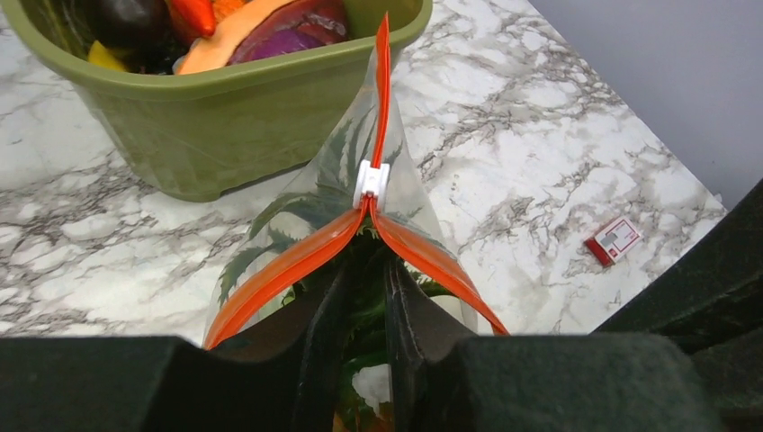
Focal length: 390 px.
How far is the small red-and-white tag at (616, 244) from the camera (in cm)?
43.6
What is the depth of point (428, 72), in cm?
52.7
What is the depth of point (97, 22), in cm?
30.9
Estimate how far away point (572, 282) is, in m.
0.429
